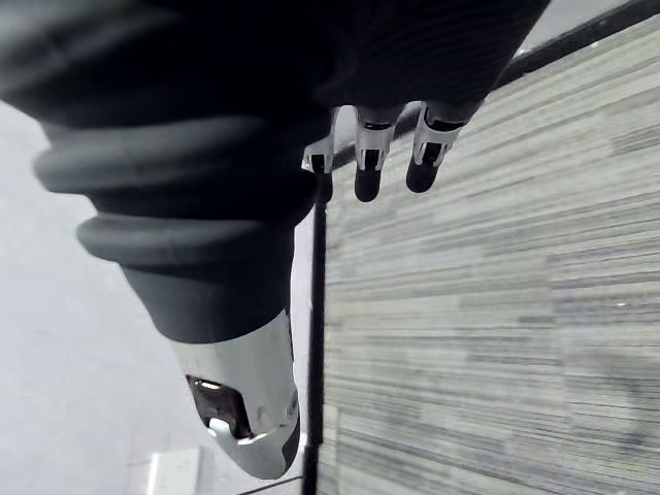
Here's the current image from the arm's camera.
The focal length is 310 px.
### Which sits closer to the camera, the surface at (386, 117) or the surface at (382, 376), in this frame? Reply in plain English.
Of the surface at (386, 117) and the surface at (382, 376), the shallower in depth is the surface at (386, 117).

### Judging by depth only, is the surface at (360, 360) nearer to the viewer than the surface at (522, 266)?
No

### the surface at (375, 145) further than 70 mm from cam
Yes

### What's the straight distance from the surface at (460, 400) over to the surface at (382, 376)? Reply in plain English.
In the real scene, the surface at (460, 400) and the surface at (382, 376) are separated by 173 mm, point to point.

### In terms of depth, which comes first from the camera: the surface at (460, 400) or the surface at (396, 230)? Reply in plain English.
Comparing the surface at (460, 400) and the surface at (396, 230), the smaller distance from the camera belongs to the surface at (460, 400).

